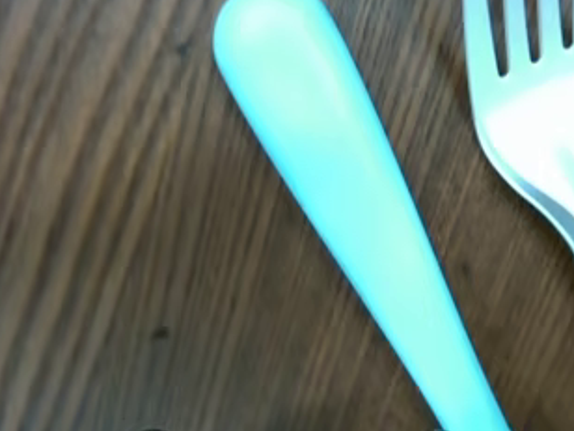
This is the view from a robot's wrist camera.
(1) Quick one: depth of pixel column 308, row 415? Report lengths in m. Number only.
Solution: 0.134
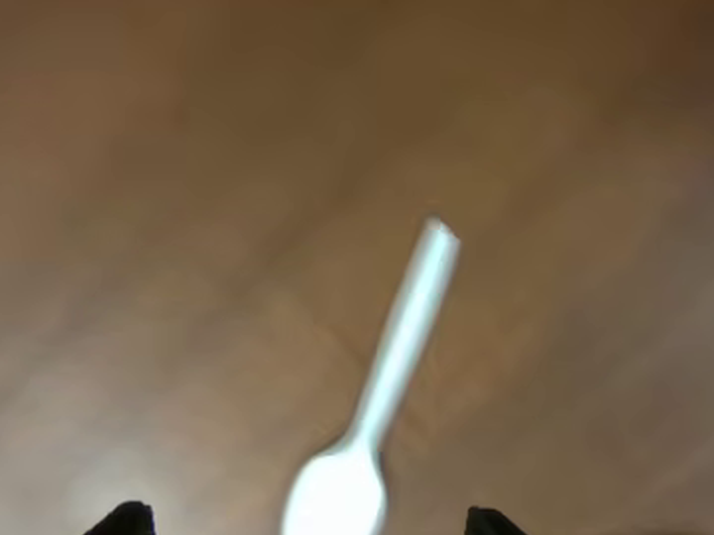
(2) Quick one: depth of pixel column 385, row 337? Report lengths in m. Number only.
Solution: 0.289
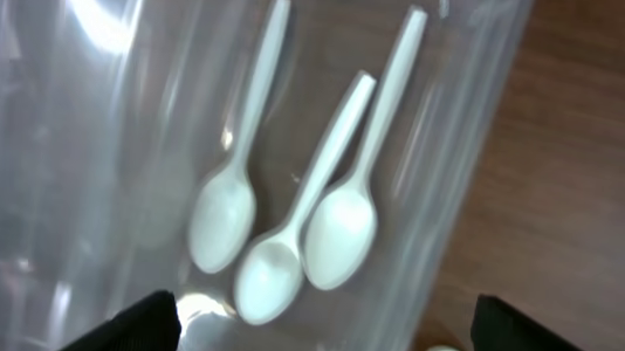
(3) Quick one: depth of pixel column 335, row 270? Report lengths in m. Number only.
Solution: 0.225
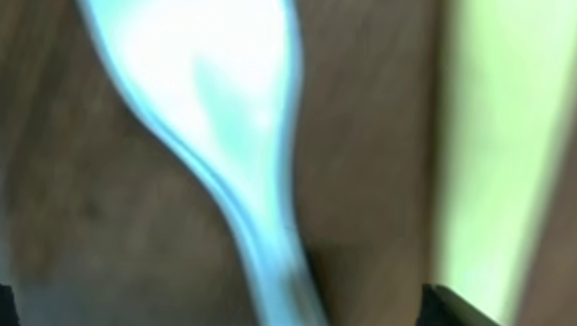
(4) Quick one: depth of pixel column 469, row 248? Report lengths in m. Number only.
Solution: 0.128
